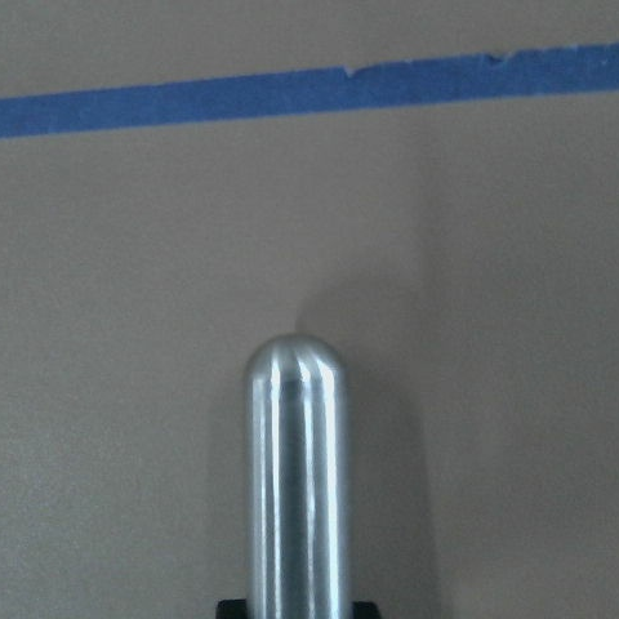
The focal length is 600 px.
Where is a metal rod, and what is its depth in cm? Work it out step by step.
Position in the image: (294, 490)
Opposite edges: (250, 477), (347, 477)
Apparent size = 347 - 250 = 97 px
Real size ≈ 2.3 cm
Distance = focal length · real size / apparent size = 600 · 2.3 / 97 = 14.2 cm
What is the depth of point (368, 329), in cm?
14.8
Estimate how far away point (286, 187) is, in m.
0.14
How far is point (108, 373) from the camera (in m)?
0.16
